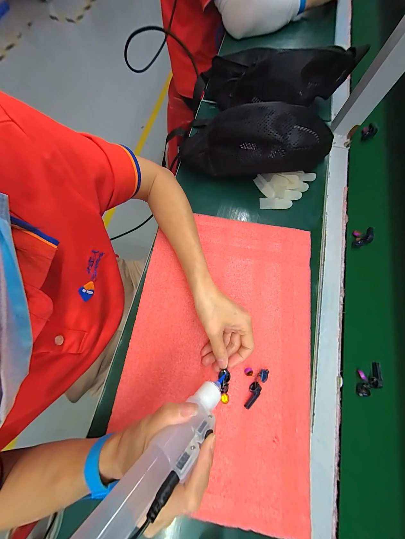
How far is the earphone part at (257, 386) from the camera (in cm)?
26.0
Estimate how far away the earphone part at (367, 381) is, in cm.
27.5
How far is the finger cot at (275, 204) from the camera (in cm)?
35.9
